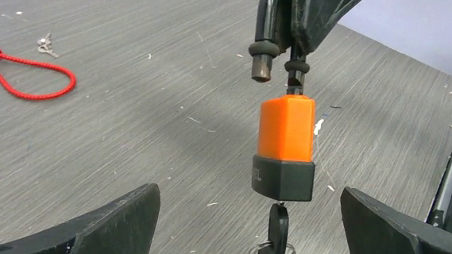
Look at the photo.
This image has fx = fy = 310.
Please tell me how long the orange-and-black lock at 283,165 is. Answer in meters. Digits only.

0.041

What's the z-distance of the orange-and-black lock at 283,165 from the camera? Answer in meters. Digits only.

0.119

